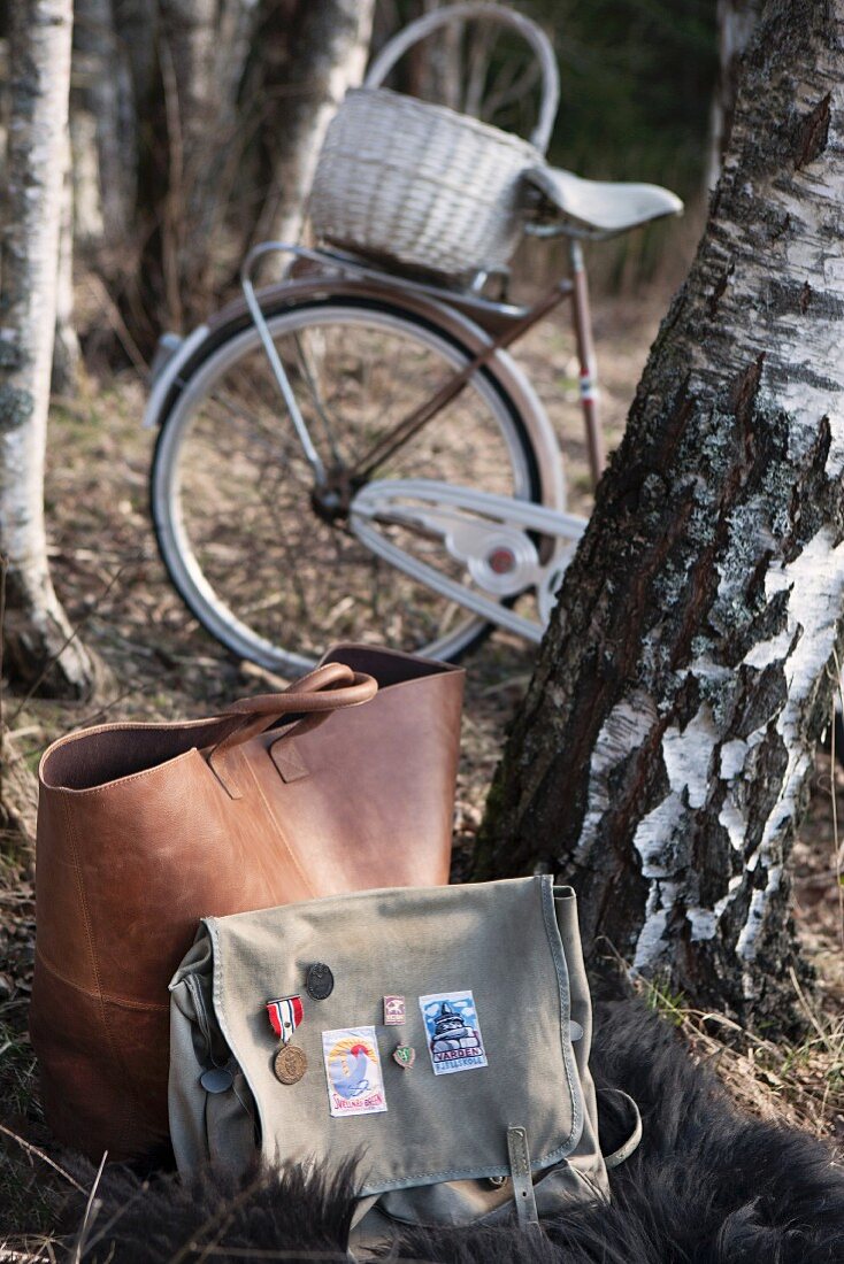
> Planning a pinch grasp on the khaki canvas backpack seen at (x=398, y=1050): how wide is it, in m? Tell me briefly.
Probably around 0.3 meters.
> Any idea how wide the bicycle rear wheel seen at (x=268, y=483) is, in m? Tell me briefly.
0.7 meters, roughly.
> So how far is the leather strap loop seen at (x=290, y=703) from the hanging medal with ribbon seen at (x=285, y=1033), in m? Tell me briefly.
Estimated: 0.3 meters.
> Seen from the camera, which is farther off, the hanging medal with ribbon seen at (x=285, y=1033) or the bicycle rear wheel seen at (x=268, y=483)? Tell me briefly.
I'd go with the bicycle rear wheel.
> How far off is the brown leather tote bag seen at (x=216, y=858) from whoever took this picture, in m? Tell me briefly.
Depth: 1.6 meters.
> please estimate depth for the khaki canvas backpack seen at (x=398, y=1050)
Report lengths in m. Tell me briefly.
1.5 meters, roughly.
